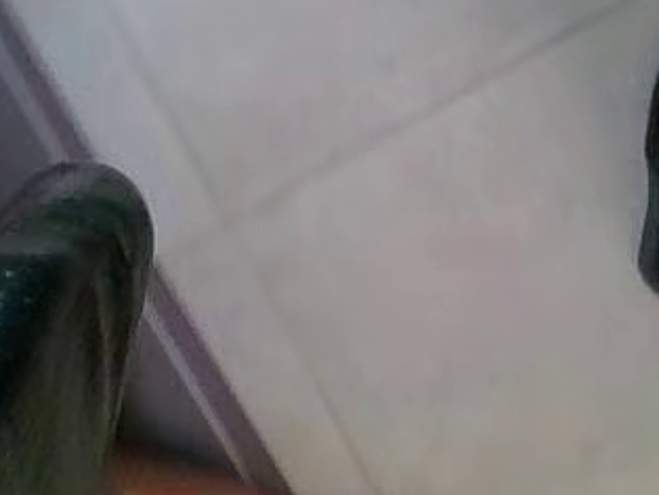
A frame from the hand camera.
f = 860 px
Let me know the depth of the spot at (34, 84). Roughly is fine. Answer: 71 cm
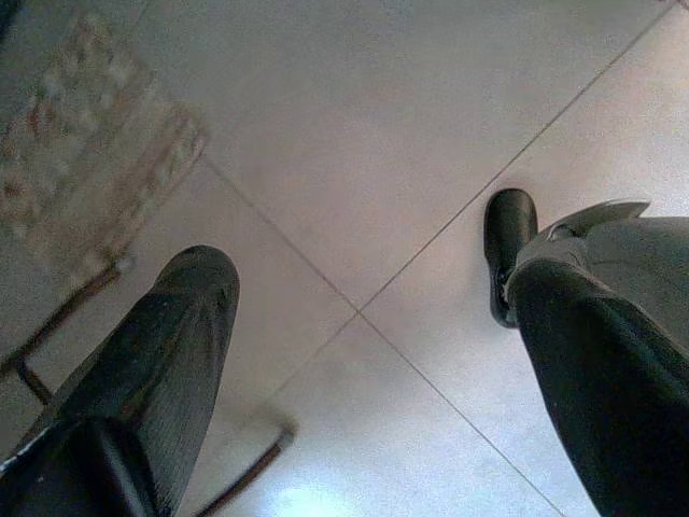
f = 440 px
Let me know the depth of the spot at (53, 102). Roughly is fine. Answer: 75 cm
